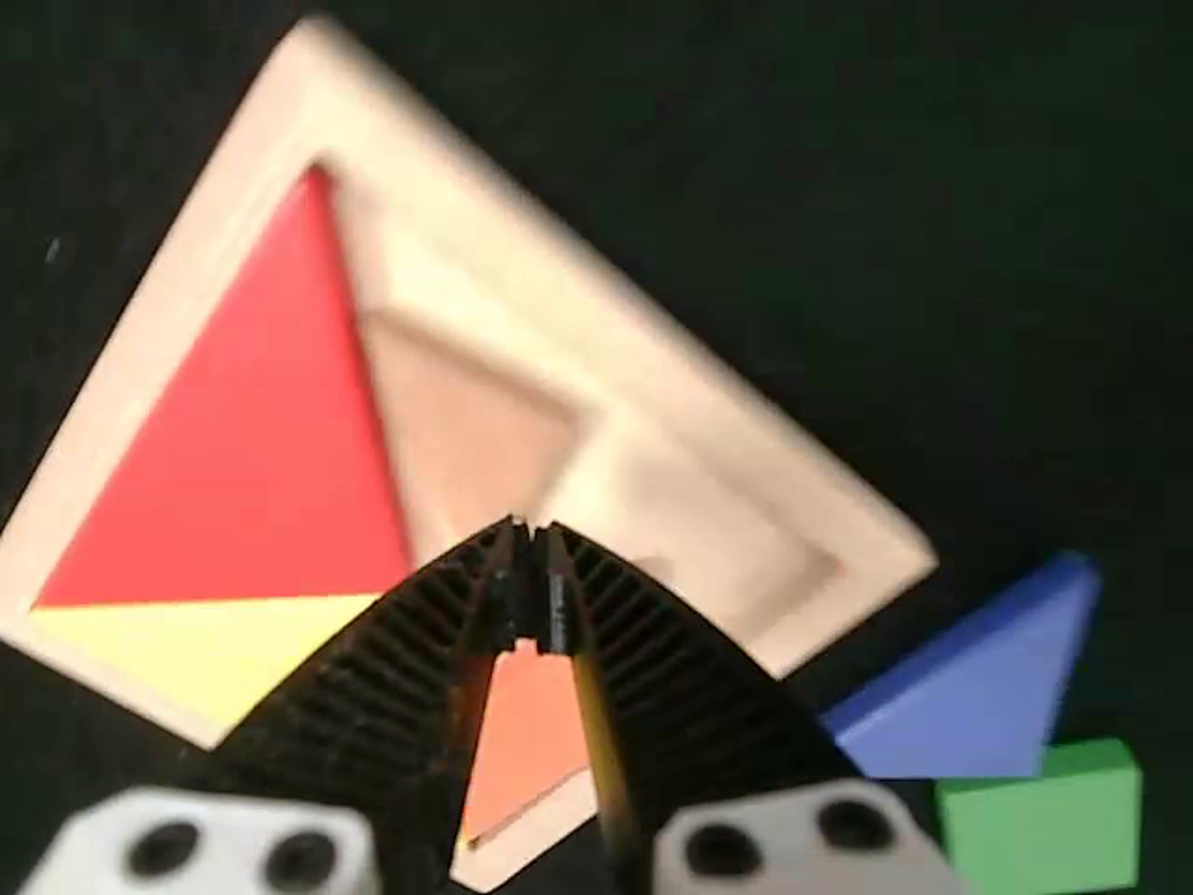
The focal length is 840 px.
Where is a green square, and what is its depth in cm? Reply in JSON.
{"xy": [1044, 812], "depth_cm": 16.1}
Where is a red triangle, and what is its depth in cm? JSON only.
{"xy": [243, 448], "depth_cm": 13.4}
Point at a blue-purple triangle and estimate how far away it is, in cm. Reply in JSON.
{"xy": [970, 679], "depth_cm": 14.5}
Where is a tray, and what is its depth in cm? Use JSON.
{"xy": [746, 467], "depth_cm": 13.2}
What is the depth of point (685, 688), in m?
0.10
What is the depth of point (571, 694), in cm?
15.4
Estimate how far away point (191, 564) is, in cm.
14.6
